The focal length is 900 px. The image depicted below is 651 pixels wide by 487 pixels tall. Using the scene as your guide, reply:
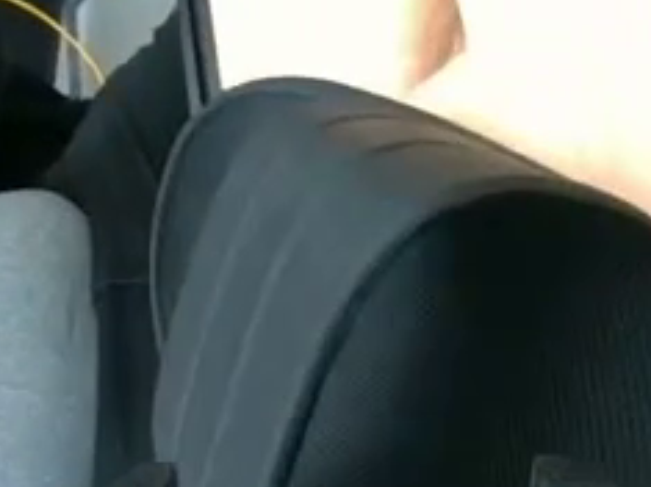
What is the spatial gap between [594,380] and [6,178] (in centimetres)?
73.9

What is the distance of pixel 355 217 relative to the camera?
0.134 meters

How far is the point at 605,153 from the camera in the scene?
18.4 centimetres

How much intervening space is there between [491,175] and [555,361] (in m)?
0.058

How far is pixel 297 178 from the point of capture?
0.159 meters

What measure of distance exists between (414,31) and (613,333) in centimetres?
9.8

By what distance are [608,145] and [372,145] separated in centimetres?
5.8

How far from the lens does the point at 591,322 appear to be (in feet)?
0.565

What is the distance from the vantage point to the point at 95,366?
61.6 cm

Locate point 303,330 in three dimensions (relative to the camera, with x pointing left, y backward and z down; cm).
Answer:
(0.3, -13.1, 1.3)

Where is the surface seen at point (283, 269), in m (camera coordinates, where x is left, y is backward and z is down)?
(0.007, -0.146, 0.005)

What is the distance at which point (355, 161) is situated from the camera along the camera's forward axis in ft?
0.485

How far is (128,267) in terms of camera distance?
64.0 cm

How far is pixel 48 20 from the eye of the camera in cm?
226.4

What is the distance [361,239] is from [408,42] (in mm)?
116

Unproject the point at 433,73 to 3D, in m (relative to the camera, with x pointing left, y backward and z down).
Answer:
(-0.026, -0.225, -0.041)

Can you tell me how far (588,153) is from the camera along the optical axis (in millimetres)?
186

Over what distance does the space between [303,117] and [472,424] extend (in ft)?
0.231
